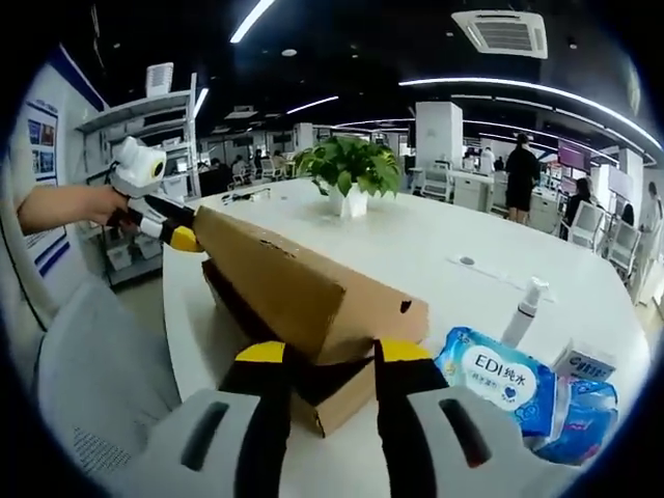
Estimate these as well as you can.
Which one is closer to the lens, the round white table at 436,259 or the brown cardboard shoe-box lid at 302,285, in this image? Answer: The brown cardboard shoe-box lid, I think.
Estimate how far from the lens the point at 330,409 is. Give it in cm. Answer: Approximately 12.5 cm.
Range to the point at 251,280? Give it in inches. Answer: It's about 5.5 in away.
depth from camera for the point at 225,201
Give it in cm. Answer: About 117.5 cm.
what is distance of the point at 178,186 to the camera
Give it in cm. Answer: Around 179.3 cm.
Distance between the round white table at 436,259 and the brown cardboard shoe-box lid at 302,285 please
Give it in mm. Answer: They're about 447 mm apart.
